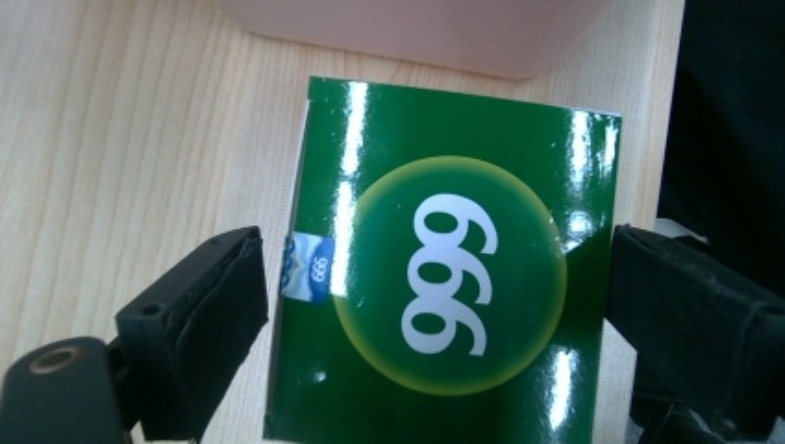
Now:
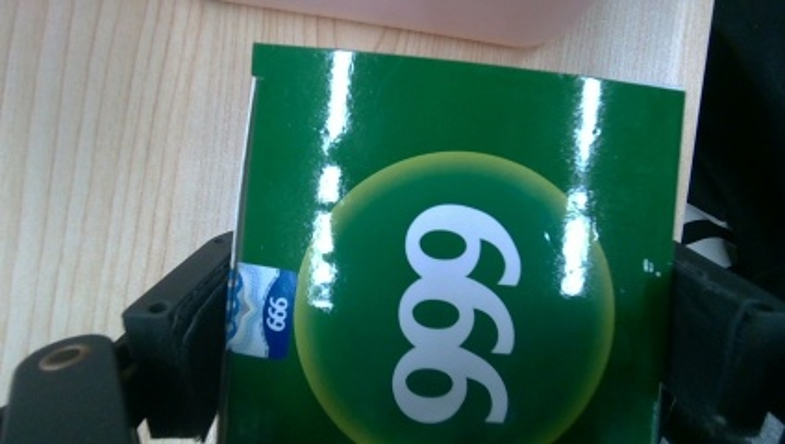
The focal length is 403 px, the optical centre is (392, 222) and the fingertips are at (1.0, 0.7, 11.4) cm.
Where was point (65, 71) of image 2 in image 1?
[138, 90]
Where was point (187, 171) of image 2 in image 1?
[232, 174]
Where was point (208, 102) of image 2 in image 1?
[252, 118]
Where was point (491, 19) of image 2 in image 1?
[488, 56]
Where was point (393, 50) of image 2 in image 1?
[407, 80]
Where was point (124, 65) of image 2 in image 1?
[186, 87]
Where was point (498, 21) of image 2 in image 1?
[494, 57]
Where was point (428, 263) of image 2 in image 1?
[429, 235]
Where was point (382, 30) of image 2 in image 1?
[399, 62]
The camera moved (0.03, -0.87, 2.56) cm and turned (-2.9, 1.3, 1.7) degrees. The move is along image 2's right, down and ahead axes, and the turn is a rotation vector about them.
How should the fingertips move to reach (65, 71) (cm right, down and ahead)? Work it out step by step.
In image 1: (138, 90)
Lens distortion: small
With the camera's turn undone = (138, 90) rotated by (2.9, -1.3, -1.7) degrees = (116, 73)
Disparity in x = 116 - 65 = 51 px
Pixels from centre = 116 - 392 = -276 px
Depth = (focal length * move right - pixels from centre * move ahead) / disparity = (403 * 0.03 - (-276) * 2.56) / 51 = (12.09 - (-706.56)) / 51 = 718.65 / 51 = 14.1 cm
Right of the camera: about -11.6 cm
Down from the camera: about -5.4 cm
From the fingertips = (right, down, depth) - fingertips = (-11.6, -5.4, 14.1) - (1.0, 0.7, 11.4) = (-12.6, -6.1, 2.7) cm
If I closed now, would that point be between the fingertips? no
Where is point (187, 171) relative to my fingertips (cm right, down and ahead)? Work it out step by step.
In image 1: (232, 174)
Lens distortion: small
With the camera's turn undone = (232, 174) rotated by (2.9, -1.3, -1.7) degrees = (218, 158)
Disparity in x = 218 - 187 = 31 px
Pixels from centre = 218 - 392 = -174 px
Depth = (focal length * move right - pixels from centre * move ahead) / disparity = (403 * 0.03 - (-174) * 2.56) / 31 = (12.09 - (-445.44)) / 31 = 457.53 / 31 = 14.8 cm
Right of the camera = (x - centre x) * depth / focal length = (187 - 392) * 14.8 / 403 = -7.5 cm
Down from the camera = (y - centre y) * depth / focal length = (171 - 222) * 14.8 / 403 = -1.9 cm
From the fingertips = (right, down, depth) - fingertips = (-7.5, -1.9, 14.8) - (1.0, 0.7, 11.4) = (-8.5, -2.6, 3.4) cm
If I closed now, would that point be between the fingertips? no
